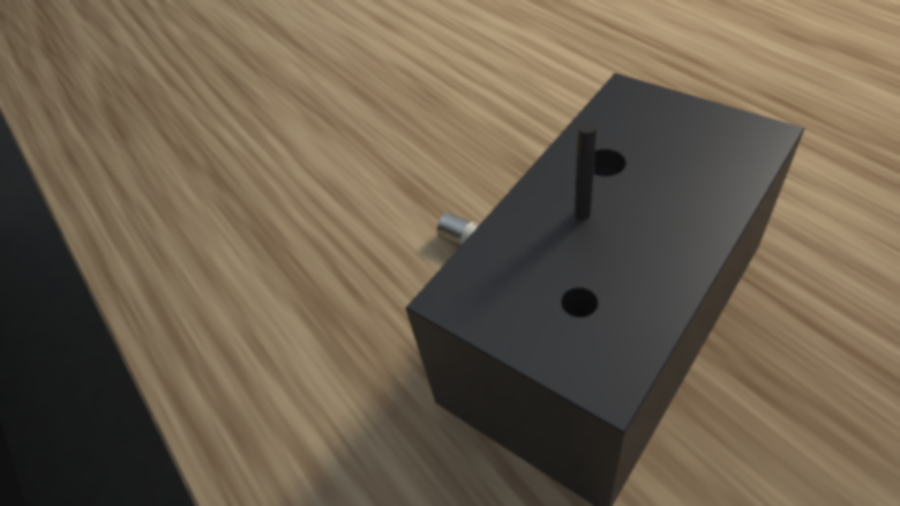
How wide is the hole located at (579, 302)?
12 millimetres
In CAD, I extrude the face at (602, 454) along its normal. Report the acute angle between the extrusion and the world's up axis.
90 deg
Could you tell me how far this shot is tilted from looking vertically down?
40 deg
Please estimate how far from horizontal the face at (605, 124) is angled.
0 deg
